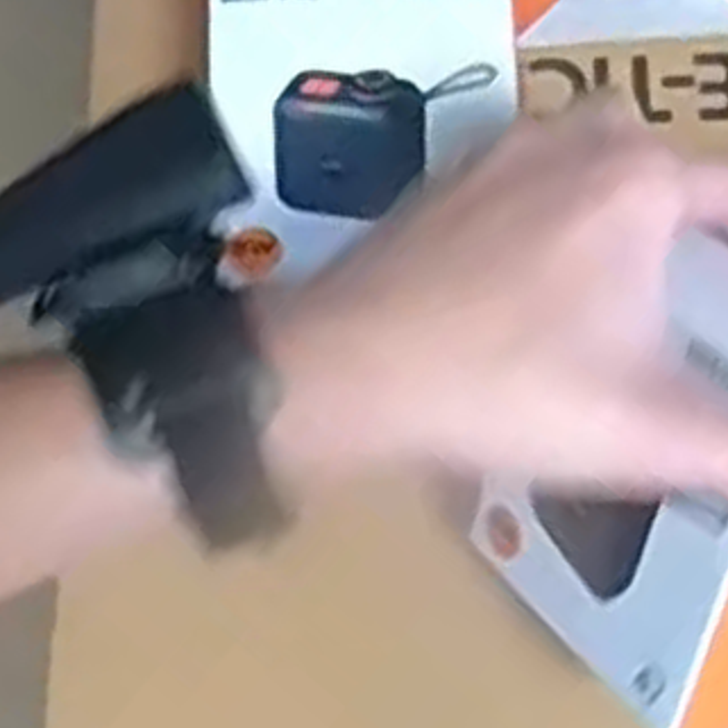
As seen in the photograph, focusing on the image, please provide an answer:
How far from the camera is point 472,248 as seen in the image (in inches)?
13.54

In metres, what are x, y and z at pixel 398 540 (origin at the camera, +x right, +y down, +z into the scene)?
(0.011, 0.054, 0.487)

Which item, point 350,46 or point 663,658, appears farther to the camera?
point 350,46

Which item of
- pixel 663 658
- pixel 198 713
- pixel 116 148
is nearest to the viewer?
pixel 116 148

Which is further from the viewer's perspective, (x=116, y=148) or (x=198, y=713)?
(x=198, y=713)

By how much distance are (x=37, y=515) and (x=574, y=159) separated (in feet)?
0.462

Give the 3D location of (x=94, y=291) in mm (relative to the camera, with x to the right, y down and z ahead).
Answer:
(-58, -15, 345)

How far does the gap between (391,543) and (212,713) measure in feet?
0.247

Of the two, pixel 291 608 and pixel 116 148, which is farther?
pixel 291 608

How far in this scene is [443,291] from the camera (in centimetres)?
33.5

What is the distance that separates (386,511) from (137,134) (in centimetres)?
17.8

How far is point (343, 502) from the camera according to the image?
490 millimetres

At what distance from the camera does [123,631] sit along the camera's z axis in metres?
0.492

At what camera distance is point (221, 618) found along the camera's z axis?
1.597 ft

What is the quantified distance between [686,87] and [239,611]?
0.242m

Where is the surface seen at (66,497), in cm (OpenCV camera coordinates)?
(-5.9, 2.7, 32.0)

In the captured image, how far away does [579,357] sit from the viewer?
34.1 cm

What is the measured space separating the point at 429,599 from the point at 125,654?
0.095 m

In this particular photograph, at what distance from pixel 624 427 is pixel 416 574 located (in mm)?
157

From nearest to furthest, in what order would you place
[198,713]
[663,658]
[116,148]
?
[116,148] → [663,658] → [198,713]

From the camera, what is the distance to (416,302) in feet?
1.090

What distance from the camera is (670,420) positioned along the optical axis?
1.133 ft

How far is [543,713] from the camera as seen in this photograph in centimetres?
47.7
